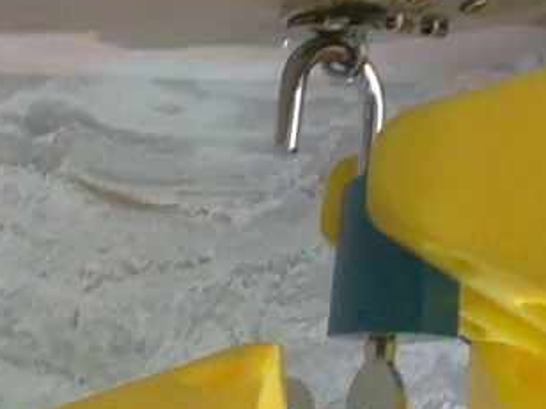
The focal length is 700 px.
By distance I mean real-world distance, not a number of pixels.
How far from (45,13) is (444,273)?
0.210 feet

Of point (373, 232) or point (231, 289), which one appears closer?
point (373, 232)

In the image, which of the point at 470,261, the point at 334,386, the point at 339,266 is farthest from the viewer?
the point at 334,386

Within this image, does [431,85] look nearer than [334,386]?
No

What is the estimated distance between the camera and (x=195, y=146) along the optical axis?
16.3cm

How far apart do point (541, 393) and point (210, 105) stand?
0.365 ft

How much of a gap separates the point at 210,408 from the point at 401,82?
0.162 m

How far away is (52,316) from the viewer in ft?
0.445

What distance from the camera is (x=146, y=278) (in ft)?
0.493

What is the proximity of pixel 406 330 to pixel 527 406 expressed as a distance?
0.025 metres

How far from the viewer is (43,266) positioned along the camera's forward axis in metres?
0.135

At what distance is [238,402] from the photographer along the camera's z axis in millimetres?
77

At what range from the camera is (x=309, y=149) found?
7.49 inches

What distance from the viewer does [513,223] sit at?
0.082 m

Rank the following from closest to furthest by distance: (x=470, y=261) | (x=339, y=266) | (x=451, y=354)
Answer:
(x=470, y=261)
(x=339, y=266)
(x=451, y=354)

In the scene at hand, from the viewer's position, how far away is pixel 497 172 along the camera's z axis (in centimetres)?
8.4

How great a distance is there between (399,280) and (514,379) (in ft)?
0.077

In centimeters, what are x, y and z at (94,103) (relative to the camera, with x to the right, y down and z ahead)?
(-3.6, -2.1, 14.6)

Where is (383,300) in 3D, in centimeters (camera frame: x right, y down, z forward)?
(1.6, 1.3, 9.8)

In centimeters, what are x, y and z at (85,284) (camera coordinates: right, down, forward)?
(-3.5, 1.5, 14.1)

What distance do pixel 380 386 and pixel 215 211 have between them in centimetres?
7.3

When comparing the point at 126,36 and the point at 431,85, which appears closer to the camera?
the point at 126,36

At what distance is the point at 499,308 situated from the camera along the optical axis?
0.102 meters
